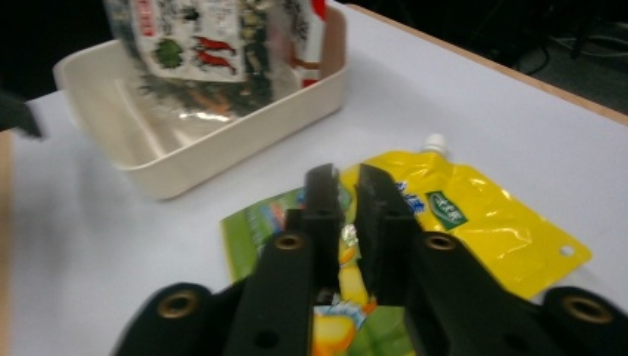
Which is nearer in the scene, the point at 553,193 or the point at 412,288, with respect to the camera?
the point at 412,288

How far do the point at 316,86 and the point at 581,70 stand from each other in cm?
166.8

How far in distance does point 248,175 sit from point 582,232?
0.853 ft

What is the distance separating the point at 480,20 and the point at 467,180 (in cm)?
135.6

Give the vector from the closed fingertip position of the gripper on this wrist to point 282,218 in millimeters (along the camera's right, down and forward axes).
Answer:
(-31, 23, 118)

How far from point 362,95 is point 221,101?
155 mm

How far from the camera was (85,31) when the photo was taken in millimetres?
942

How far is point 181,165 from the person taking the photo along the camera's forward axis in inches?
10.15

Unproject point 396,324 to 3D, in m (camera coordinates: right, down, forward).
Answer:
(0.046, 0.082, 0.179)

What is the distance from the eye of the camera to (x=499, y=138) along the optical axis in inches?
11.52

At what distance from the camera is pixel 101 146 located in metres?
0.242

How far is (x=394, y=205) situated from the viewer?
7.9 centimetres

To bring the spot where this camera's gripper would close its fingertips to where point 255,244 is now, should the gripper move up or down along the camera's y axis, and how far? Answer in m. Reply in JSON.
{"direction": "down", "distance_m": 0.039}

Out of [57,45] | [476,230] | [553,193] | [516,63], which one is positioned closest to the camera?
[476,230]

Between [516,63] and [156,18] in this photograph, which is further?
[516,63]

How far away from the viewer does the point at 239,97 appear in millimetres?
287

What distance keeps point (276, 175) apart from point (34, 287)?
0.655 feet

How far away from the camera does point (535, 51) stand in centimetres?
154.4

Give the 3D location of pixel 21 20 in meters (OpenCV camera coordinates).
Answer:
(-0.793, -0.427, 0.872)

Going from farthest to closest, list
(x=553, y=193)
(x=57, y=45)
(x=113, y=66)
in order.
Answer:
(x=57, y=45)
(x=113, y=66)
(x=553, y=193)

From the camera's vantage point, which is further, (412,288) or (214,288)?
(214,288)

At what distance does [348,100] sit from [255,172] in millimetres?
138

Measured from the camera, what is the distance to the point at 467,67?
0.378 meters

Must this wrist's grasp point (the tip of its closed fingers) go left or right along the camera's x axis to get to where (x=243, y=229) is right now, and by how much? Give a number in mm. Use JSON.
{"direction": "left", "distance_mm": 60}

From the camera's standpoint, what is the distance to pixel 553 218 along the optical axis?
0.233 meters

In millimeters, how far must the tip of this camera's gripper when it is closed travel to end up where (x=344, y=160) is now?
184

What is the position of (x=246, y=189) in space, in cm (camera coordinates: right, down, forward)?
(-5.8, 1.0, 28.2)
